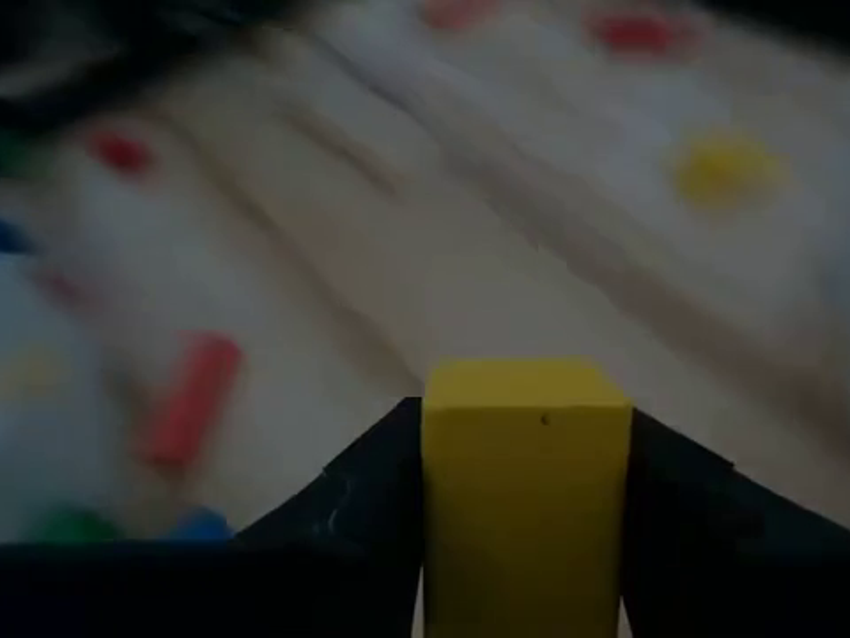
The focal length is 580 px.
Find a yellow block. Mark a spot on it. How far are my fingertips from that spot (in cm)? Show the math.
Where the fingertips would meet: at (514, 419), depth ≈ 10.9 cm
Yellow block: at (526, 419), depth ≈ 8.0 cm
Forward = object depth - fingertip depth = 8.0 - 10.9 = -2.9 cm
Right of the fingertips ≈ -0.1 cm
Down from the fingertips ≈ -0.5 cm
Straight-line distance = sqrt(forward^2 + right^2 + down^2) = sqrt((-2.9)^2 + (-0.1)^2 + (-0.5)^2) = 2.9 cm
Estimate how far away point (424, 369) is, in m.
0.316
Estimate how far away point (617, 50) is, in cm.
46.6
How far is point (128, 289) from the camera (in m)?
0.394
